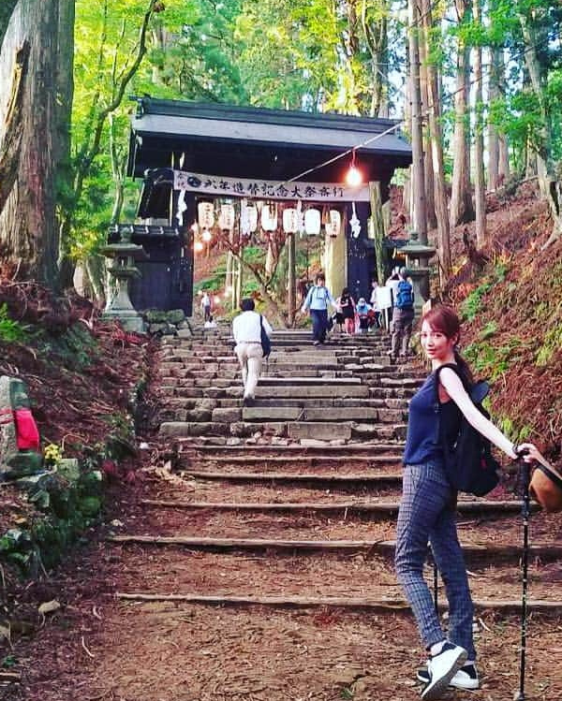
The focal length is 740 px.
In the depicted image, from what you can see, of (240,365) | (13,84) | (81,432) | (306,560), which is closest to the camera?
(306,560)

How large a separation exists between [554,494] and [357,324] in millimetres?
14721

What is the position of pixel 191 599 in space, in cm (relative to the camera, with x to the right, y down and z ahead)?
(-55, 156, 498)

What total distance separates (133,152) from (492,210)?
10.7 meters

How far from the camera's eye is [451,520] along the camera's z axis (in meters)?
3.60

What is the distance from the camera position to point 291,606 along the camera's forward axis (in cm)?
485

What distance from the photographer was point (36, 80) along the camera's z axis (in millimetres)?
9294

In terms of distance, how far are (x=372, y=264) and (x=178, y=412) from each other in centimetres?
1051

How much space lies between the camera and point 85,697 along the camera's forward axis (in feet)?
12.3

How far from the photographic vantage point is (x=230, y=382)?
1119 centimetres

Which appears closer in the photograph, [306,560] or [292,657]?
[292,657]

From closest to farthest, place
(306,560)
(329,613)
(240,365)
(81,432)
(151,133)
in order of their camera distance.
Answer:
1. (329,613)
2. (306,560)
3. (81,432)
4. (240,365)
5. (151,133)

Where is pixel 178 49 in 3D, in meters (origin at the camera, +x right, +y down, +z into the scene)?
(-3.42, -10.05, 23.80)

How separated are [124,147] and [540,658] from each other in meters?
21.6

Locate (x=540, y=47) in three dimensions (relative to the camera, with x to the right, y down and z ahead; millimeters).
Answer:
(4055, -4727, 10776)

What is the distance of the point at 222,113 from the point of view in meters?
18.2

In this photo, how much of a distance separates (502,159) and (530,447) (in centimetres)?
2255

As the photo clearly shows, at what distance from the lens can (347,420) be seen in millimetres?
9767

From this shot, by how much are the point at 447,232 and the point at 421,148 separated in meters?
3.38

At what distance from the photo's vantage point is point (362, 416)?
9.78 metres

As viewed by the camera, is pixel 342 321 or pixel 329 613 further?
pixel 342 321

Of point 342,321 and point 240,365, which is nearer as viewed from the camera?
point 240,365

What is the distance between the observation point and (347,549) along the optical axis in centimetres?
596
